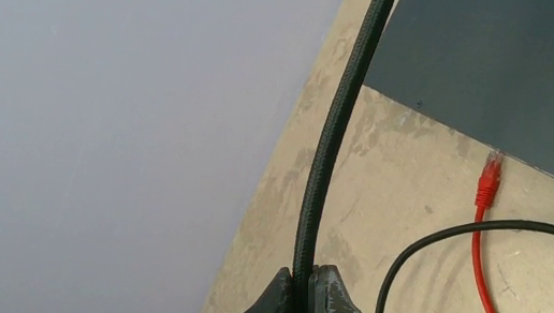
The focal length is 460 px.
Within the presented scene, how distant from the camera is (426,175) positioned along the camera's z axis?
40.0cm

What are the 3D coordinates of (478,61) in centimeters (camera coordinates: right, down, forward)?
(14.9, -7.0, 33.1)

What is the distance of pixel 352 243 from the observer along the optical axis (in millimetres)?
460

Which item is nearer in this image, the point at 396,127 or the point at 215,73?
the point at 396,127

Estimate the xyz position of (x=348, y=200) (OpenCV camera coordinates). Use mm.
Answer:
(78, 48, 491)

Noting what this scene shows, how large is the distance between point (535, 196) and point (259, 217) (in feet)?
1.377

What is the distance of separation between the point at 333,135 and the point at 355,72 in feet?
0.062

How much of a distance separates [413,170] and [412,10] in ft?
0.479

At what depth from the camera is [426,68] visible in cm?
37.9

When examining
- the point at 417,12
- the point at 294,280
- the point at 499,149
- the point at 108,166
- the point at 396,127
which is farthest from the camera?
the point at 108,166

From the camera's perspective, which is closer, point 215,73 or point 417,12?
point 417,12

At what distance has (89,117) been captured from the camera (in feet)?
2.001

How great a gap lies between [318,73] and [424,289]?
363mm

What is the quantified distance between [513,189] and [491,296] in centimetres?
8.0

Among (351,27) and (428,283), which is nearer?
(428,283)

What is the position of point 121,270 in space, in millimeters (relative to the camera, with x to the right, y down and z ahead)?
(-225, 169, 697)

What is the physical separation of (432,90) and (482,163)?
0.234 feet

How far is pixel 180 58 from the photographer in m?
0.616

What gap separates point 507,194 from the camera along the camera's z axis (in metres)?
0.321

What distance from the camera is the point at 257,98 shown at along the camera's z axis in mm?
662

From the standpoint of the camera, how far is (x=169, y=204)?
0.681m

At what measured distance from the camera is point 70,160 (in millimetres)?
621

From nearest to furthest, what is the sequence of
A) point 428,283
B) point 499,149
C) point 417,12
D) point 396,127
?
point 499,149 < point 428,283 < point 417,12 < point 396,127
